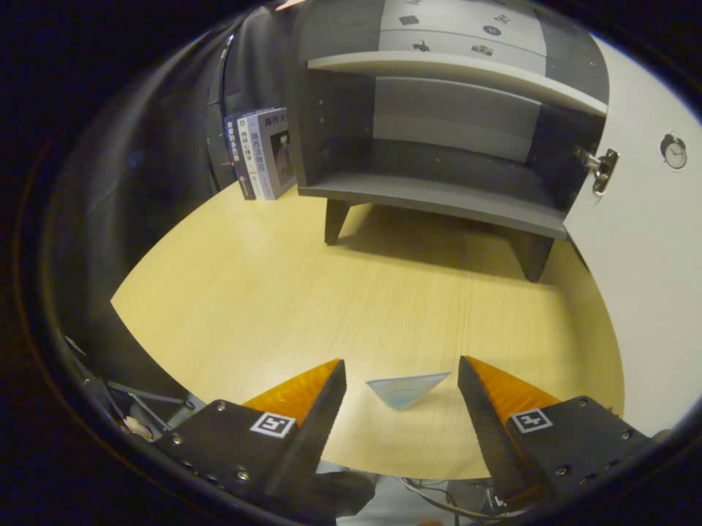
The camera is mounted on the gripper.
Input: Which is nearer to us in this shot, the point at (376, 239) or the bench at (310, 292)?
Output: The bench at (310, 292), by the look of it.
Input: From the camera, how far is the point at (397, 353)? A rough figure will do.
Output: 24 cm or so.
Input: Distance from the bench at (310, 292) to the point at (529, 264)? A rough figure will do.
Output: Somewhere around 31 cm.
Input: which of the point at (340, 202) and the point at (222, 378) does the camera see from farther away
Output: I'd go with the point at (340, 202).
